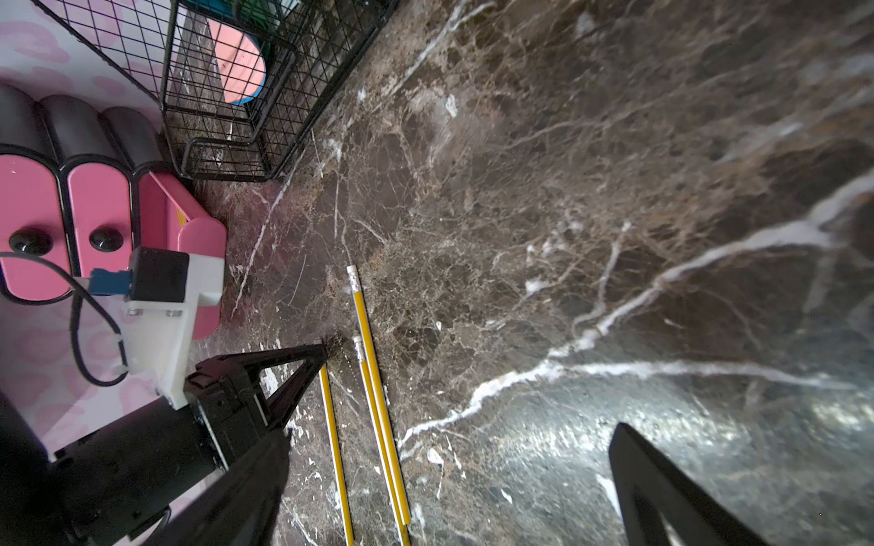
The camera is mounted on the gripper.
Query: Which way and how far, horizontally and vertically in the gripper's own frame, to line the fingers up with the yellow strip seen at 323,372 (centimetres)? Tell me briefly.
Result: Move 11 centimetres to the left and 12 centimetres down.
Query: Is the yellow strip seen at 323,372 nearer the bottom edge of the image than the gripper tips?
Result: No.
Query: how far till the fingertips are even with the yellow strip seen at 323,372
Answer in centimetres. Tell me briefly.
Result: Roughly 16 centimetres.
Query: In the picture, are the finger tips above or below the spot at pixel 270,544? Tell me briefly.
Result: The finger tips appear above the spot at pixel 270,544 in the picture.
